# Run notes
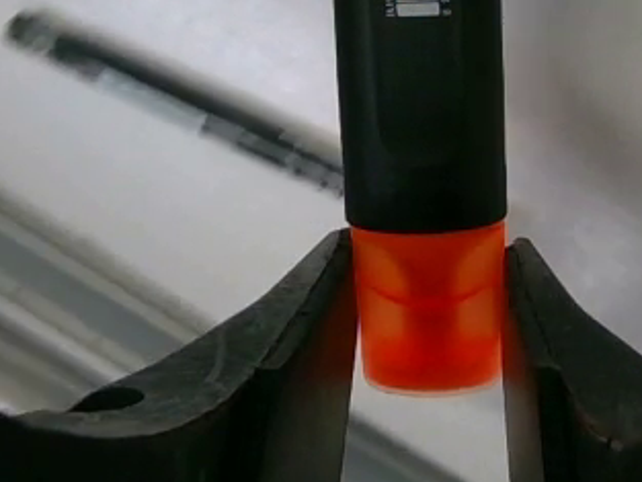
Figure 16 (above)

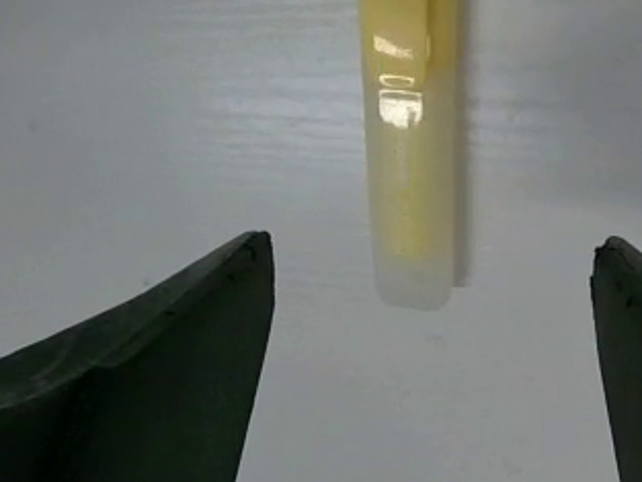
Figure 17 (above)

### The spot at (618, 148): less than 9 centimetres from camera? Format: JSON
{"value": false}

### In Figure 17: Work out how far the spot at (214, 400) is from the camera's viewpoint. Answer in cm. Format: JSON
{"value_cm": 12.5}

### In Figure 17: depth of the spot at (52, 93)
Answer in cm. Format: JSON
{"value_cm": 25.1}

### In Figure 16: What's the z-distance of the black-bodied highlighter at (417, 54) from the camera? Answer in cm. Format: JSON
{"value_cm": 12.0}

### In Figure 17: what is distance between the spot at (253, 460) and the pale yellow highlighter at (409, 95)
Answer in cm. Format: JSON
{"value_cm": 18.3}

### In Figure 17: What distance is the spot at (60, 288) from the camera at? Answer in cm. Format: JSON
{"value_cm": 30.2}

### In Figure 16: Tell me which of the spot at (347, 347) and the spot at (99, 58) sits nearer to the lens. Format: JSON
{"value": "spot at (347, 347)"}

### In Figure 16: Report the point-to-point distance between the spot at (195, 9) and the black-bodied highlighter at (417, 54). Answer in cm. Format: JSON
{"value_cm": 10.2}

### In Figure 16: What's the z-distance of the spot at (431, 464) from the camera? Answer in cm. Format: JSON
{"value_cm": 24.6}

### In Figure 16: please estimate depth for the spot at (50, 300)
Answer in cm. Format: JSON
{"value_cm": 26.8}

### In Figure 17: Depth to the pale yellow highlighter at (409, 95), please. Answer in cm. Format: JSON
{"value_cm": 19.5}

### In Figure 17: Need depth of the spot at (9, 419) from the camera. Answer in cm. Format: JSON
{"value_cm": 7.4}

